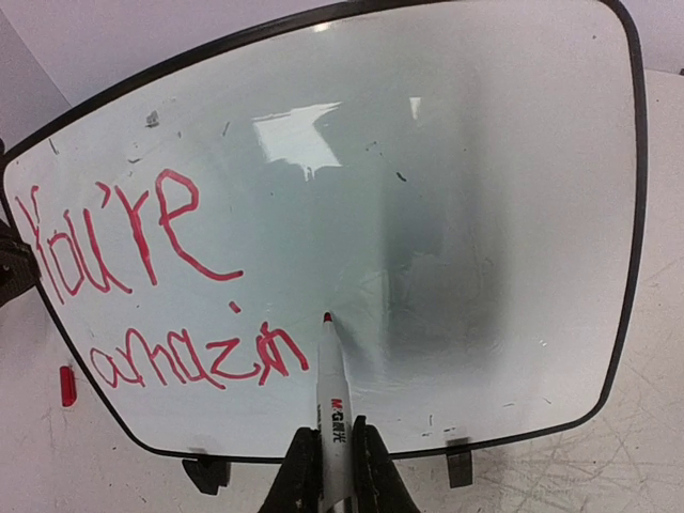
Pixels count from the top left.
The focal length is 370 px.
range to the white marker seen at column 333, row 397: 101 millimetres.
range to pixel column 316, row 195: 128 millimetres.
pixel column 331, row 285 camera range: 143 millimetres.
